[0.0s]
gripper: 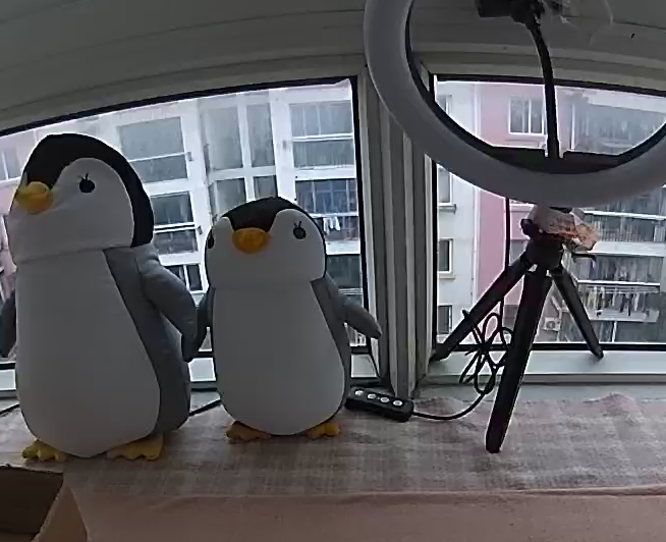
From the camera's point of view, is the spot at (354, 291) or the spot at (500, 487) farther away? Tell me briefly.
The farther one is the spot at (354, 291).

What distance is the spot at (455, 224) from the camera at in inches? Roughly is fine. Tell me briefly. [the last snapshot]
The camera is 25 in from the spot at (455, 224).

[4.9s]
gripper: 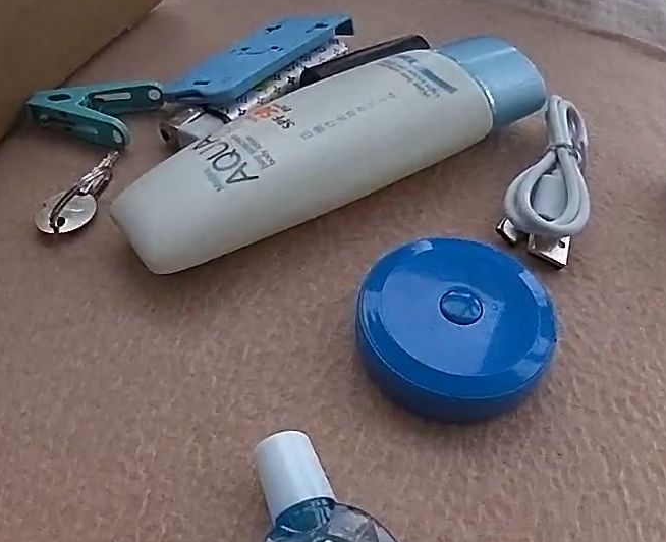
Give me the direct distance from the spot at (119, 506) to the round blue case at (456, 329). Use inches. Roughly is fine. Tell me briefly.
roughly 3 in

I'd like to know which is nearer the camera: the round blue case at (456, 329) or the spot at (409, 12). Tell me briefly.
The round blue case at (456, 329) is nearer the lens.

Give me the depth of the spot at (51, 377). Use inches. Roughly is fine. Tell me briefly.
Looks like 6 in.

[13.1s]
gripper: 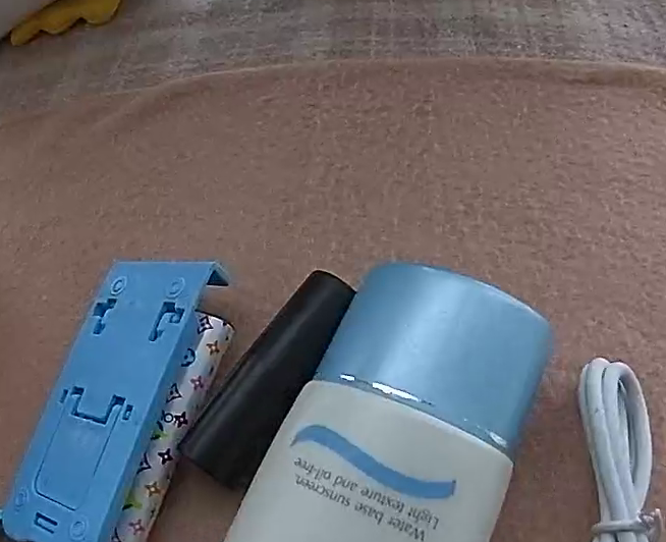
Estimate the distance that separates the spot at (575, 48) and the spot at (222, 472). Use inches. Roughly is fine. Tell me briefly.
My estimate is 7 in.

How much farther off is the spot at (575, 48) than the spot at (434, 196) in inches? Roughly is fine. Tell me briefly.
The spot at (575, 48) is 1 in farther back.

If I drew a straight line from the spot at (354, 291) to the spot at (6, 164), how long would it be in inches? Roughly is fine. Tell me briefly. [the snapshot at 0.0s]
Around 16 in.

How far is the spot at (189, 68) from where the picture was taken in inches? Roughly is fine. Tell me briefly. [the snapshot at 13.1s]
About 9 in from the camera.

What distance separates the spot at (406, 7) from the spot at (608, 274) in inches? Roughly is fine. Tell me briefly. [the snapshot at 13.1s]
That's roughly 5 in.

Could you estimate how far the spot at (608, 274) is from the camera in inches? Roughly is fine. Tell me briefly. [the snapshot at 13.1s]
It's 6 in away.

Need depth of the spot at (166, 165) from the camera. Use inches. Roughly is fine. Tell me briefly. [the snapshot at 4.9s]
That's 7 in.

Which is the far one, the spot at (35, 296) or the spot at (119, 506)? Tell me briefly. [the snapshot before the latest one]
The spot at (35, 296) is farther.

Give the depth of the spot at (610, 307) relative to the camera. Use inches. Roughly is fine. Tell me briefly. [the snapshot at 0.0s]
25 in from the camera.

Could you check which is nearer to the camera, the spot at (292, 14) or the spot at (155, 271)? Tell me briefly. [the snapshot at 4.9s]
The spot at (155, 271) is closer.

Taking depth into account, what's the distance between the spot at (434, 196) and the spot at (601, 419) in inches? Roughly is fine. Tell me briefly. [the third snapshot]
The distance is about 3 in.

